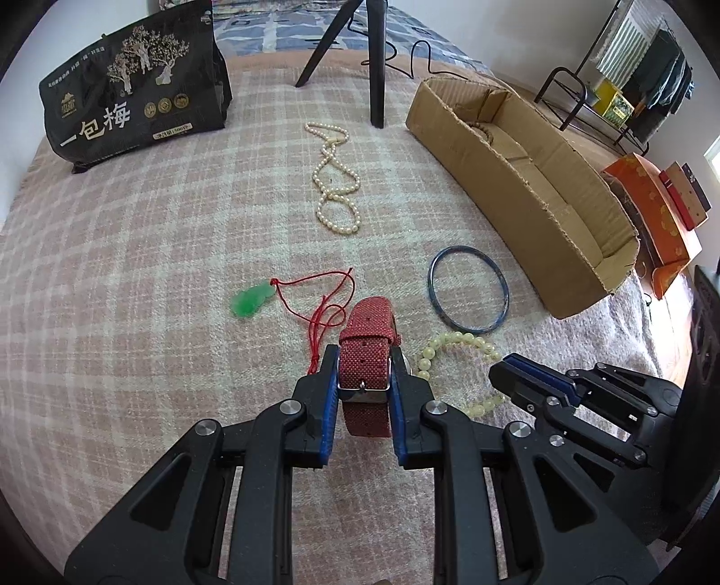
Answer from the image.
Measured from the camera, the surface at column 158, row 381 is 13.3 centimeters away.
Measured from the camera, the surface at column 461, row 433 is 6.6 centimeters away.
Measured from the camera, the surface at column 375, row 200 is 21.6 centimeters away.
